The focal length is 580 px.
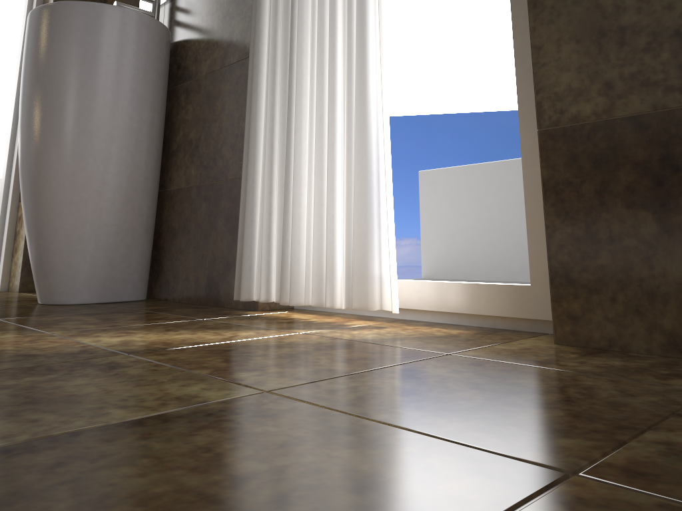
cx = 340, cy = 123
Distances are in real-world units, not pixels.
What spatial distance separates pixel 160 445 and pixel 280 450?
94 millimetres

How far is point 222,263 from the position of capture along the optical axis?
164cm

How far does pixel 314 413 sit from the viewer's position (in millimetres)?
528

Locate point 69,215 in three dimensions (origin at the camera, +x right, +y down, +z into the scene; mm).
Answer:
(-788, 269, 1671)

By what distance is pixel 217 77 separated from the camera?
181cm

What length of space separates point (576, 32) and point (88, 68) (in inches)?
54.0

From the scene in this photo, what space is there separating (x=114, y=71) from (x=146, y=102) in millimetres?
135

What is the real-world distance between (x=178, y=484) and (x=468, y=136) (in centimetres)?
1565

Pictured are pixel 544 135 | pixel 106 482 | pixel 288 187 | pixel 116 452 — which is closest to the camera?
pixel 106 482

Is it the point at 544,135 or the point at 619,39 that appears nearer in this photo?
the point at 619,39

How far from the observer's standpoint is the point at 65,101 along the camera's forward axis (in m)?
1.70

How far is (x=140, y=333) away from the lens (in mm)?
1075

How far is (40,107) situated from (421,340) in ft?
4.34

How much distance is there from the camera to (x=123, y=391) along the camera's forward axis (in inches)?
24.2

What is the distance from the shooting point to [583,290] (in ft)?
3.00

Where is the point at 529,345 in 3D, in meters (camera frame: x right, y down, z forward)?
(0.30, 0.36, 0.92)

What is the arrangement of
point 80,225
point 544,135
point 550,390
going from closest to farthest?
1. point 550,390
2. point 544,135
3. point 80,225

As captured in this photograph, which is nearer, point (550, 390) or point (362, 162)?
point (550, 390)

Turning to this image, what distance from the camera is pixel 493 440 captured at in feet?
1.48

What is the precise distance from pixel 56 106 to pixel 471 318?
130 cm

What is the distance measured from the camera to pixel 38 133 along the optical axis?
5.57 feet

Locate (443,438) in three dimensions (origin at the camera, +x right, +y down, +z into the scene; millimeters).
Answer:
(82, 251, 457)

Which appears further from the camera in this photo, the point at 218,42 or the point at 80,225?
the point at 218,42
